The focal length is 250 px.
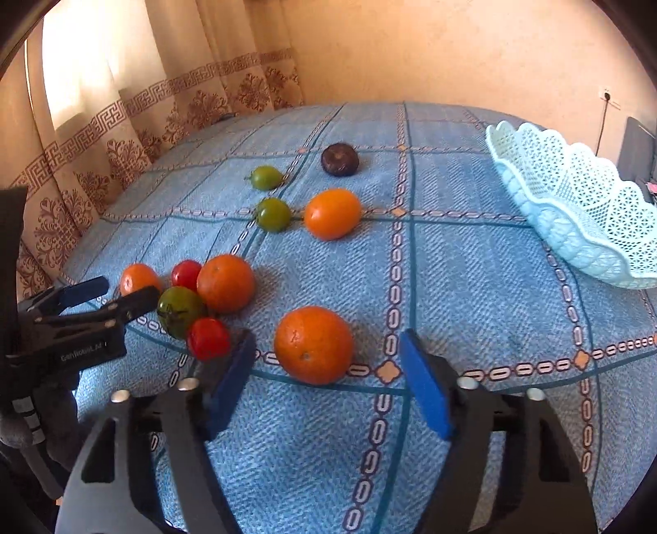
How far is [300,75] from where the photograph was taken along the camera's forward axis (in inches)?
35.78

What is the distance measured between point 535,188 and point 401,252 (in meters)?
0.174

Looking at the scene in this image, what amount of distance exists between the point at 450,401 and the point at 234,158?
0.372 metres

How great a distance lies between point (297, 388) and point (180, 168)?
401 mm

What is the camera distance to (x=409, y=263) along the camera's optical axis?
16.2cm

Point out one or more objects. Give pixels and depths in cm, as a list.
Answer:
- dark fruit (339,159): 23.7 cm
- checked tablecloth (472,263): 15.2 cm
- oval orange fruit (332,214): 17.2 cm

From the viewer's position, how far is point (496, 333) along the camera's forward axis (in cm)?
11.8

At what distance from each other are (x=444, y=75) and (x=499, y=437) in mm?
1165

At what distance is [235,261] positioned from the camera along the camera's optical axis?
0.501ft

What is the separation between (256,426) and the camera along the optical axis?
109 millimetres

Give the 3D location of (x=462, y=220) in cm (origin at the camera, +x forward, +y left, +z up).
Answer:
(17.9, -11.0, 3.9)

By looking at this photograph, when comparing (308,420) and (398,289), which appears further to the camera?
(398,289)

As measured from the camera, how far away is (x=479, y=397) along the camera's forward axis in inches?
2.42

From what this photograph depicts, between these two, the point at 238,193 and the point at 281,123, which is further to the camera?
the point at 281,123

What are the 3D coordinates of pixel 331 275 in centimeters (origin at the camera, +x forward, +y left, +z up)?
(16.8, -0.4, -0.4)

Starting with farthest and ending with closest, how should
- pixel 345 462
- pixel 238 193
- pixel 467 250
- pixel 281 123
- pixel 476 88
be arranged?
pixel 476 88 → pixel 281 123 → pixel 238 193 → pixel 467 250 → pixel 345 462

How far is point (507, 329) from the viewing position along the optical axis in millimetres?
116

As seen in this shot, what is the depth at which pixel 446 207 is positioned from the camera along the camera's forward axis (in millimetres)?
191
